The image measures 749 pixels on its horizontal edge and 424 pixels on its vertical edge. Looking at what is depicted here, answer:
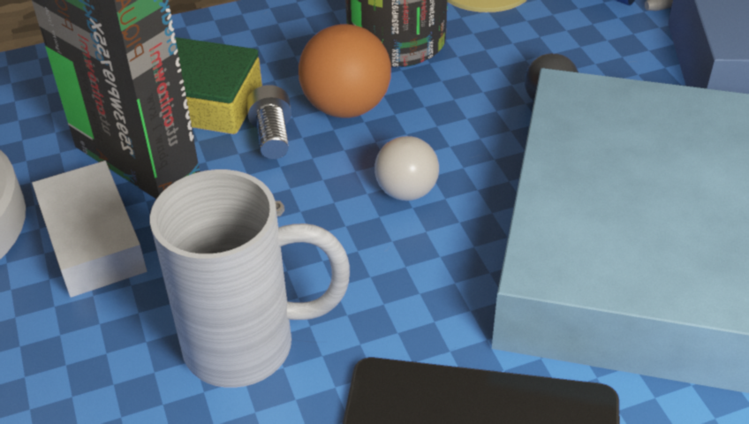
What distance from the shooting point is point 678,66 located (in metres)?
0.794

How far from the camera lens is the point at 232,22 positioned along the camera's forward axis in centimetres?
84.5

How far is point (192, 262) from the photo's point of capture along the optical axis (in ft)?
1.696

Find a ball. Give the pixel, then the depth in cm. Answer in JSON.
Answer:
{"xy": [344, 71], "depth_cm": 71.0}

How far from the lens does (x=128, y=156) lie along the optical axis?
2.263 ft

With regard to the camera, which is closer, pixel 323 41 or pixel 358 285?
pixel 358 285

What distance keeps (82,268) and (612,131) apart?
344 millimetres

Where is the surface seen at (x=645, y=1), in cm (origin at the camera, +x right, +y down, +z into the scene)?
(22.5, -17.5, 85.7)

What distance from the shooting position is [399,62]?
788 mm

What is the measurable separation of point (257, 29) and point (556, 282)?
37.7 centimetres

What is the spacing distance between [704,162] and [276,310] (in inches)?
11.16

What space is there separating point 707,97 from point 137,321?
39.7cm

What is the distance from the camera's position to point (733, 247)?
59.2 cm

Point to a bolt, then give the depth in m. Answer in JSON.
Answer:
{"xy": [270, 119], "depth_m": 0.719}

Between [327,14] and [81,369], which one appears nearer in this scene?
[81,369]

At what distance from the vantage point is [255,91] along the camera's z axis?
73.6 centimetres

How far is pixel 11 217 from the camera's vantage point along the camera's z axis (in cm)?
66.1

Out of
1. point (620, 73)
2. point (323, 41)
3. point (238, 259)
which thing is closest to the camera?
point (238, 259)

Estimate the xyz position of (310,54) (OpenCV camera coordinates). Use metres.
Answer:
(-0.045, -0.110, 0.721)
